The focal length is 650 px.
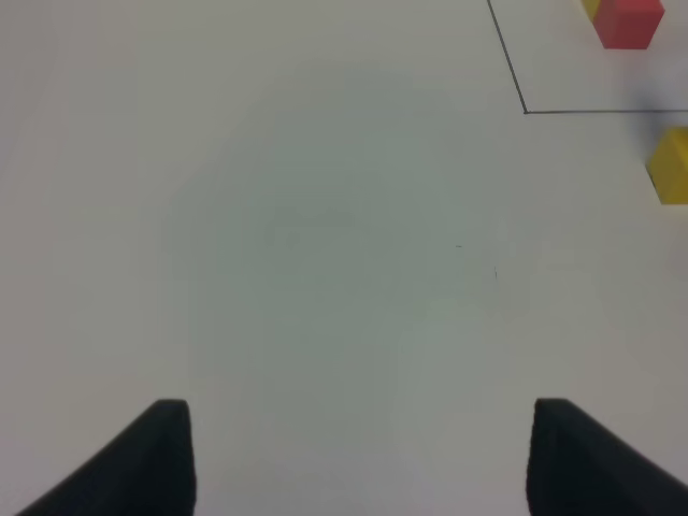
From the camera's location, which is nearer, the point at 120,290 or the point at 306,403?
the point at 306,403

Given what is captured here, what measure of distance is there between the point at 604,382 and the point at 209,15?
43.0cm

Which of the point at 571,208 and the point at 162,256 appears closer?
the point at 162,256

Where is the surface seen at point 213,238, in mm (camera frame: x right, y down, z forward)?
(-85, -11, 429)

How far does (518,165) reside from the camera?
0.478 metres

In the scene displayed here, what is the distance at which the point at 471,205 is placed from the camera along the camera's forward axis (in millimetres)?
453

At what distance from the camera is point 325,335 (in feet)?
1.278

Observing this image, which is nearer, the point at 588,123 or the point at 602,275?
the point at 602,275

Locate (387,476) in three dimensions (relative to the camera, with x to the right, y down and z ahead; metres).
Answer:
(0.023, 0.116, 0.342)

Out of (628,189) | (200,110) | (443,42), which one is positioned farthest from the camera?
(443,42)

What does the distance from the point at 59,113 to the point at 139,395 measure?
0.800 feet

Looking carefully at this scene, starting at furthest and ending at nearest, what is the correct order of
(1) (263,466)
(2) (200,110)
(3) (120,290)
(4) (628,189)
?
(2) (200,110), (4) (628,189), (3) (120,290), (1) (263,466)

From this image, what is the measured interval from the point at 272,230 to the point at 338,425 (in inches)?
5.53

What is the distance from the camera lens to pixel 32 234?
0.426 metres

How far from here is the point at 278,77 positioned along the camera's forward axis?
525 millimetres

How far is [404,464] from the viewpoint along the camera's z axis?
346 mm

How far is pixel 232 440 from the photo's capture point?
0.350 m

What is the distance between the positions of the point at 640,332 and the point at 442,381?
0.127m

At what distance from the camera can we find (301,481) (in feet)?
1.113

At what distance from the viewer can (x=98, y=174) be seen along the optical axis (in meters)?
0.458

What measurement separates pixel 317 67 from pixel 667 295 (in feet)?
1.018

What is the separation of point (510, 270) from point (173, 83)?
29.6cm

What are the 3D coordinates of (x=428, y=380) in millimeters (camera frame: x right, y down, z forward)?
(49, 72, 375)
